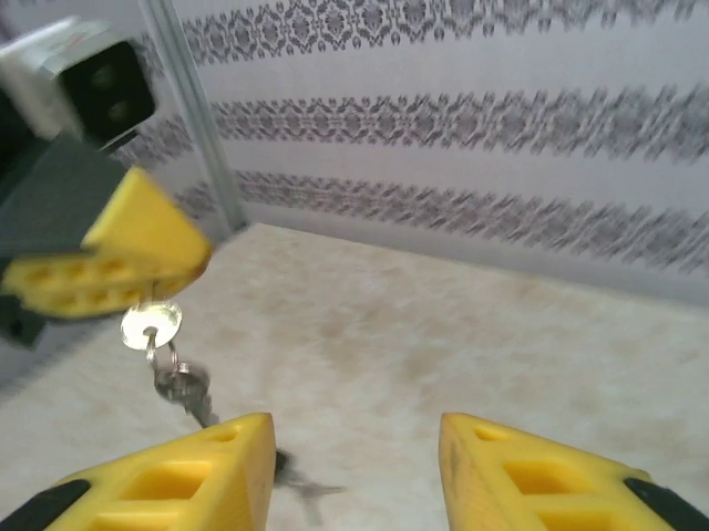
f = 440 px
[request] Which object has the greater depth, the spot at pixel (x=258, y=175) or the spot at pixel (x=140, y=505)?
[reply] spot at pixel (x=258, y=175)
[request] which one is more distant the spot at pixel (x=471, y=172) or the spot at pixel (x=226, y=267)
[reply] spot at pixel (x=226, y=267)
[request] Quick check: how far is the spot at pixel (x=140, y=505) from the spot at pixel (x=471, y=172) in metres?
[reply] 0.594
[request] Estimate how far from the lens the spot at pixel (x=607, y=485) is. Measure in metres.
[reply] 0.062
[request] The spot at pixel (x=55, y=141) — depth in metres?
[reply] 0.155
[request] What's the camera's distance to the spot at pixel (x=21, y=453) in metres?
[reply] 0.504
